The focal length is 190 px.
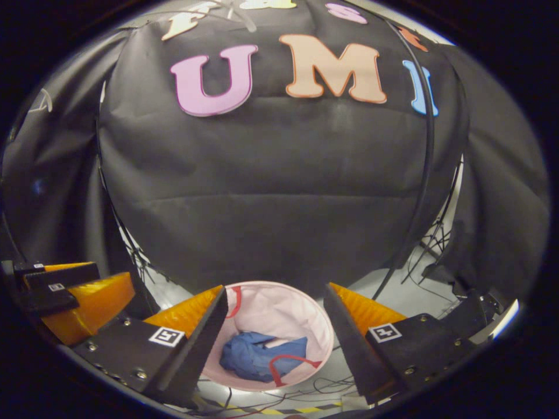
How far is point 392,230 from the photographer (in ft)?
2.25

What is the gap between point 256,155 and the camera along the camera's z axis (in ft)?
1.68

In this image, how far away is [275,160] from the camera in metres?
0.52

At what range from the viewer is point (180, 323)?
0.259 feet

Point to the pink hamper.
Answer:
(278, 305)

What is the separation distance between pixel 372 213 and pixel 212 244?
605 mm

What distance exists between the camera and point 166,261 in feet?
2.18

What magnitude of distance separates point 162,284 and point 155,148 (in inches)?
39.83

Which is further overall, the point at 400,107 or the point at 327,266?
the point at 327,266

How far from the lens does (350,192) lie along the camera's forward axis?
58.2cm

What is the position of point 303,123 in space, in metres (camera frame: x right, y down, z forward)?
(0.069, -0.279, 0.479)

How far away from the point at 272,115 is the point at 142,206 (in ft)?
1.80

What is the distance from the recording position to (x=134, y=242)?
655 mm

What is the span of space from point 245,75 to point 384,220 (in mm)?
747

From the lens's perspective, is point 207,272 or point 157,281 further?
point 157,281

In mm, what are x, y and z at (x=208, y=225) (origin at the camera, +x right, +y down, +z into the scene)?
(-241, 61, 599)

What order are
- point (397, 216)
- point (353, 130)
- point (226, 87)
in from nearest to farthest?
point (226, 87)
point (353, 130)
point (397, 216)

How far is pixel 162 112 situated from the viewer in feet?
1.34
